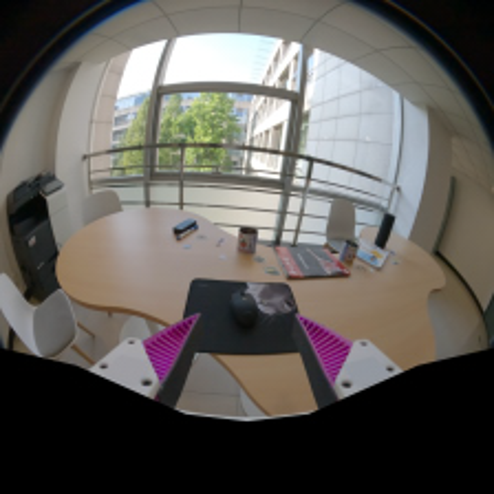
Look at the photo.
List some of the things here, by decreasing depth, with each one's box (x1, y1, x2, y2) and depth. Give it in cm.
white chair: [326, 198, 355, 251], 168.6 cm
white chair: [82, 190, 121, 225], 113.8 cm
white chair: [119, 315, 163, 342], 111.2 cm
black bottle: [375, 212, 395, 249], 91.3 cm
mug: [340, 240, 357, 265], 72.4 cm
red and black magazine: [276, 245, 351, 278], 71.9 cm
mug: [238, 227, 258, 254], 69.7 cm
black mouse pad: [183, 278, 298, 355], 49.8 cm
black computer mouse: [229, 291, 258, 329], 44.7 cm

